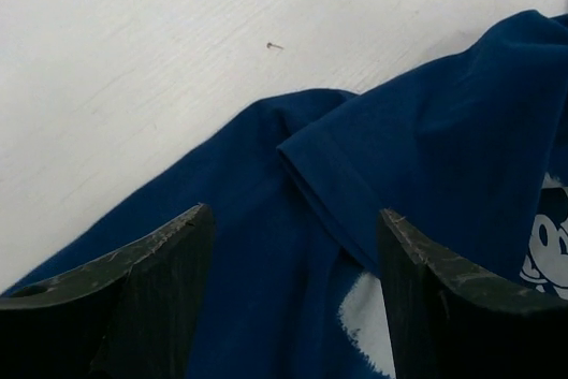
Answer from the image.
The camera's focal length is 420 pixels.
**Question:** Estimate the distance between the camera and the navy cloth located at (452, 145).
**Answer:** 21.3 cm

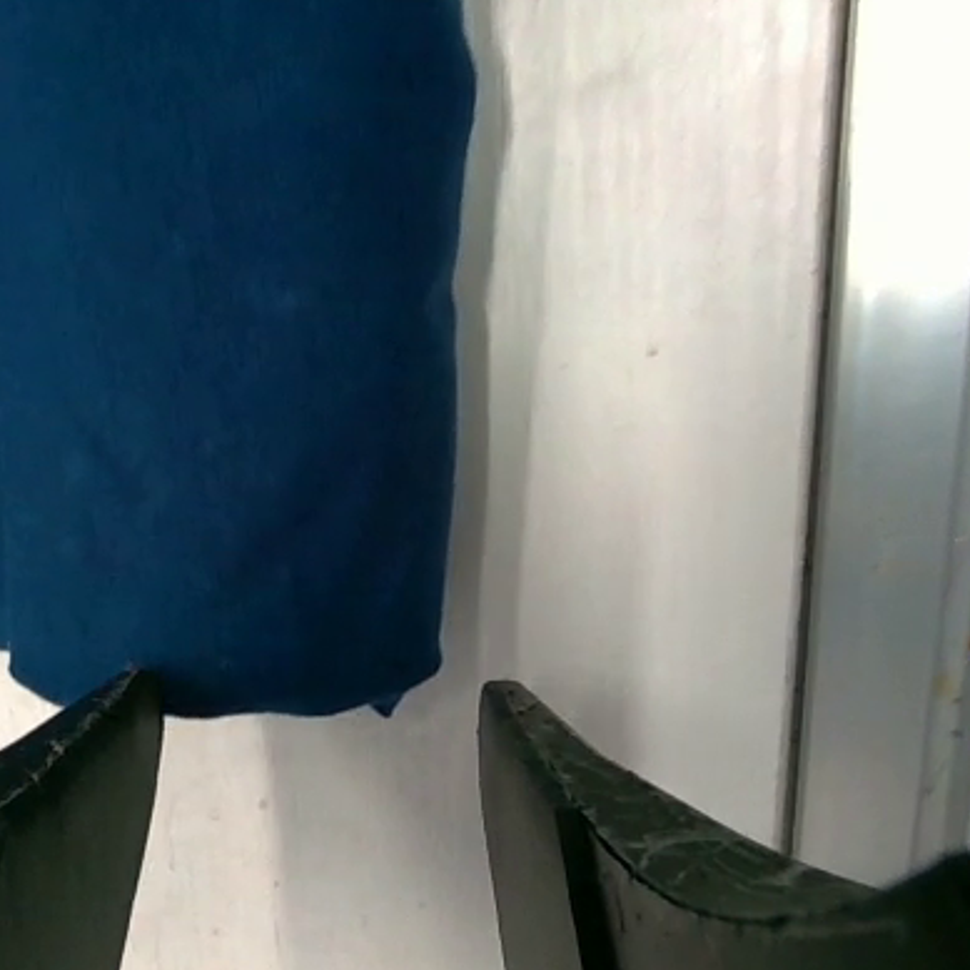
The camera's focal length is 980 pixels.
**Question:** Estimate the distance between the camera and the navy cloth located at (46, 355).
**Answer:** 13.7 cm

